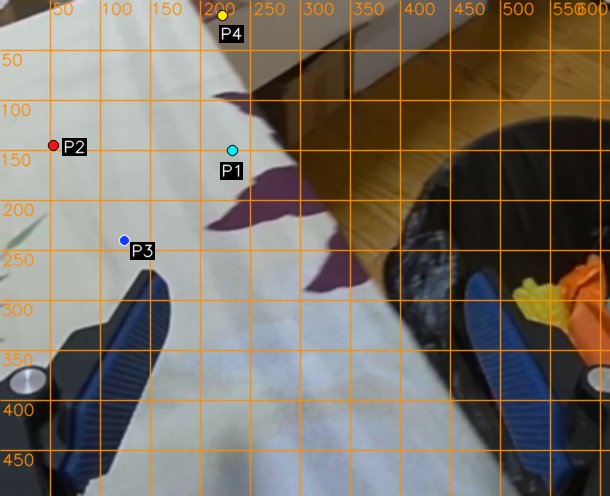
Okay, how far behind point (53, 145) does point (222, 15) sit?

45.9 cm

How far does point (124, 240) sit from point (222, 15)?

59.2 cm

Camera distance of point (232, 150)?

21.5 cm

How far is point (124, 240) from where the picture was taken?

18.6 cm

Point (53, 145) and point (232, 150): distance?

8.7 cm

